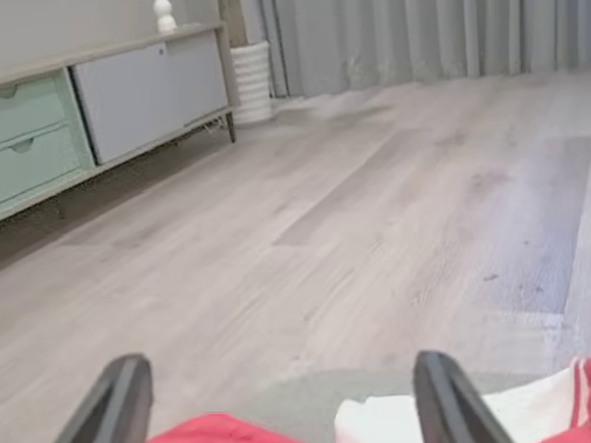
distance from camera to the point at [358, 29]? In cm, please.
~377.4cm
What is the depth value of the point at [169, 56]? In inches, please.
~102.3in
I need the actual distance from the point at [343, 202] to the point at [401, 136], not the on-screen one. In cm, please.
~74.3cm
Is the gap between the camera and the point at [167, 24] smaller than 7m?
yes
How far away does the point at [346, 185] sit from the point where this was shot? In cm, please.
~214.3cm
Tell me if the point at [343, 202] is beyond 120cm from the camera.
yes
